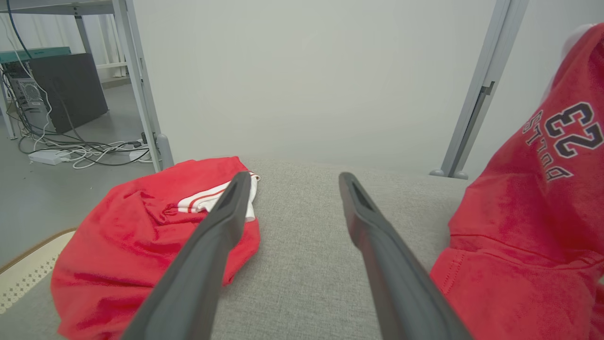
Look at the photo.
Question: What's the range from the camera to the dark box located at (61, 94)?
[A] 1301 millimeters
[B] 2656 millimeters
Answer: [A]

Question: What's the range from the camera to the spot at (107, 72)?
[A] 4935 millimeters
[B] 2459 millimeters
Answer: [B]

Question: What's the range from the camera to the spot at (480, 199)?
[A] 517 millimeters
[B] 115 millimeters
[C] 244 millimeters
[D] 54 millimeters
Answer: [C]

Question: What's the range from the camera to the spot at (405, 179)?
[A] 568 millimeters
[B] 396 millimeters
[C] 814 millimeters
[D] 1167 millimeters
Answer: [B]

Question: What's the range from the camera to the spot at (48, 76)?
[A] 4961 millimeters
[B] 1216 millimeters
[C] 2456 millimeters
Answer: [B]

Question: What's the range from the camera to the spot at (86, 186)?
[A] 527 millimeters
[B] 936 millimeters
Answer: [B]

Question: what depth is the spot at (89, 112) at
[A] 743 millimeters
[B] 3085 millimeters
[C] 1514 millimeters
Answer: [C]

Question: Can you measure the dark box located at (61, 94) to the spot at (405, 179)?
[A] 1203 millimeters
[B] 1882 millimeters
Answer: [B]

